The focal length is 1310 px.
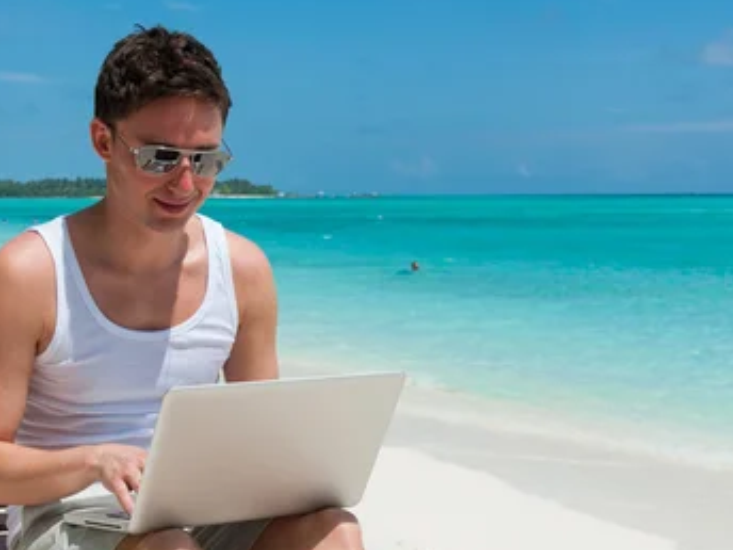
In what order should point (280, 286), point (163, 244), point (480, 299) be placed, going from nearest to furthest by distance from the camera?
point (163, 244) < point (480, 299) < point (280, 286)

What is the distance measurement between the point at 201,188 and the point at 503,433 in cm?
518

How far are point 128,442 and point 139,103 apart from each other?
0.66m

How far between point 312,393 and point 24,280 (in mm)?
594

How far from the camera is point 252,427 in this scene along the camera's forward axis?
2.22m

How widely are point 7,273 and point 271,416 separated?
575mm

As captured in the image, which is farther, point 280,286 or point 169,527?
point 280,286

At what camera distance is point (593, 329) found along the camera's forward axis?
13.4 m

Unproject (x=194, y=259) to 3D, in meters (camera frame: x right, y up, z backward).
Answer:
(-0.35, 0.03, -2.65)

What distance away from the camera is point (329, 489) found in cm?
244

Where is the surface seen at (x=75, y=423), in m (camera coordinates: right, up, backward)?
(-0.57, -0.29, -2.55)

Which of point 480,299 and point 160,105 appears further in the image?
point 480,299

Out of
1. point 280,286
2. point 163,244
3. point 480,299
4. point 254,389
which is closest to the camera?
point 254,389

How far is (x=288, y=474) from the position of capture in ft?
7.77

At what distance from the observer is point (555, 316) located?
588 inches

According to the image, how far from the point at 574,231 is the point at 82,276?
49.0 metres

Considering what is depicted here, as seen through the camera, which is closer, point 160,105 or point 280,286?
point 160,105

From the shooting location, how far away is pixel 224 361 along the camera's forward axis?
271 cm

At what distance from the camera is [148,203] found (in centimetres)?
250

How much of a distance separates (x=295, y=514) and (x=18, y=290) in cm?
66

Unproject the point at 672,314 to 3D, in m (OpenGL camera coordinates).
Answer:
(3.54, -0.46, -15.01)

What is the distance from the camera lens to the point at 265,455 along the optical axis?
7.52ft

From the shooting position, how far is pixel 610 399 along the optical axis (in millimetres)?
8892
